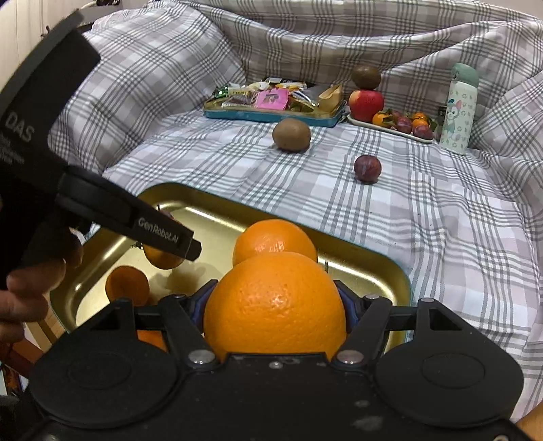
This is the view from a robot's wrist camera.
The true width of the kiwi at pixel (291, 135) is 0.058 m.
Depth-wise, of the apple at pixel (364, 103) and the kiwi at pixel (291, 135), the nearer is the kiwi.
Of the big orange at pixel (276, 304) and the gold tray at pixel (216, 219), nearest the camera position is the big orange.
